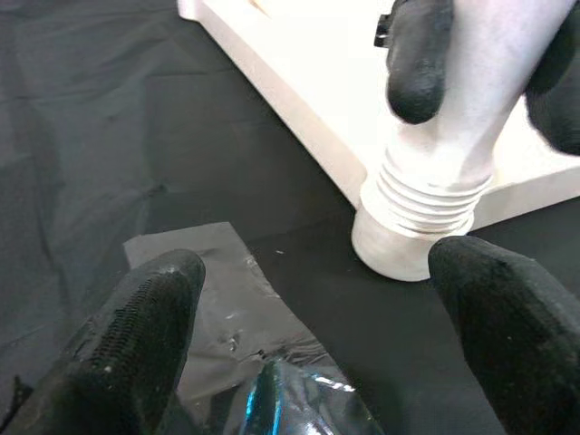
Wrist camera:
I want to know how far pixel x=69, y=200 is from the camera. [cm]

around 24.3cm

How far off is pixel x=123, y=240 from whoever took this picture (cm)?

around 22.5cm

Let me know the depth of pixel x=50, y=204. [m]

around 0.239m

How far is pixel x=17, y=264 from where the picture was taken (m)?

around 0.206m

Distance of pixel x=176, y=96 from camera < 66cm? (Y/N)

Y

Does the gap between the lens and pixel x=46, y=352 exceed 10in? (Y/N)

N

